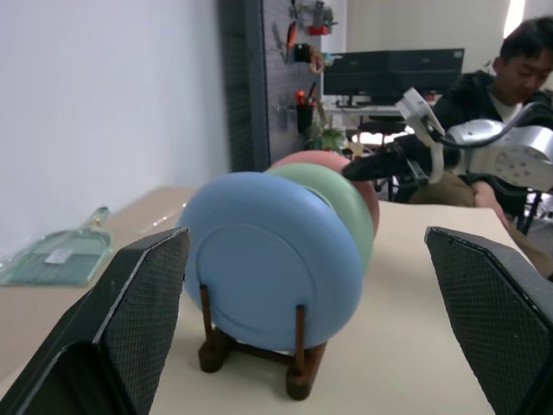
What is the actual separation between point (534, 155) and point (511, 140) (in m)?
0.028

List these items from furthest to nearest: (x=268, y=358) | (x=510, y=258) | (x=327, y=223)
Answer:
(x=268, y=358) > (x=327, y=223) > (x=510, y=258)

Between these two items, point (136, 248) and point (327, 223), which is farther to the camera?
point (327, 223)

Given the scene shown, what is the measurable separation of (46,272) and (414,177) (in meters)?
0.565

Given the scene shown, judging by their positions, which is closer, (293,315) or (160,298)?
(160,298)

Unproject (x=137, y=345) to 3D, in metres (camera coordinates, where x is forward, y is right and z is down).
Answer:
(0.067, -0.028, 0.027)

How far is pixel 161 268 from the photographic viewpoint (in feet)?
0.263

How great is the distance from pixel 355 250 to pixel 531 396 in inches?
8.40

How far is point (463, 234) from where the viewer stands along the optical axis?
0.302 ft

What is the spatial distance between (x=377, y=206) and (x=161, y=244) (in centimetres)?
34.0

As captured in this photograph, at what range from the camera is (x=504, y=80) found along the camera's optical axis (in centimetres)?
94.6

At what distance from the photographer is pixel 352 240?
27.4 centimetres

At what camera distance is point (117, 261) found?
0.073 m

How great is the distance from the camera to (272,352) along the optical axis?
350 millimetres

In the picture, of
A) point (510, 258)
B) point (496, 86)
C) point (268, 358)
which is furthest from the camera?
point (496, 86)

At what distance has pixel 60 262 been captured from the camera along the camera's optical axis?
56.1 cm

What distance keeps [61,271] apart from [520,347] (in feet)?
2.035

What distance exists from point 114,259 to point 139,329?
17 mm

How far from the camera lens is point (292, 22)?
1.186 m

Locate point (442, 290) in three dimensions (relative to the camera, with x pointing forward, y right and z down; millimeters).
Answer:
(97, 48, 24)

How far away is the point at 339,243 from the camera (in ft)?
0.860

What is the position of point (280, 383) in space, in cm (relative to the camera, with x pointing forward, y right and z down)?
(33.1, 0.3, 17.3)

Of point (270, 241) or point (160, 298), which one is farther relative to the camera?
point (270, 241)
